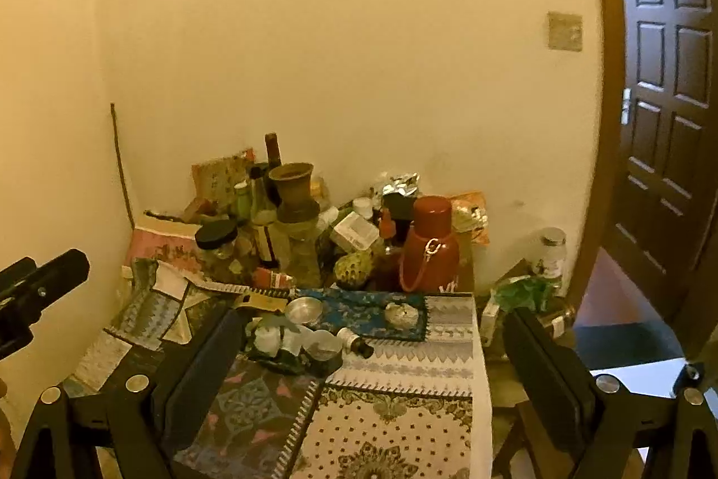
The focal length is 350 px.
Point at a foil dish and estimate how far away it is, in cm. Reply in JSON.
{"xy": [304, 311], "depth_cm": 58.6}
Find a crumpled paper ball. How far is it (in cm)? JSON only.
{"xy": [402, 315], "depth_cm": 53.4}
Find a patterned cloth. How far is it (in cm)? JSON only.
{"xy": [380, 454], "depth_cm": 35.7}
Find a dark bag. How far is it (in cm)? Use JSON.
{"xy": [293, 344], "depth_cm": 49.3}
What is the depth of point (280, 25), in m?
0.708
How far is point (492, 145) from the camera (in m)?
0.763
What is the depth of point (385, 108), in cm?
77.1
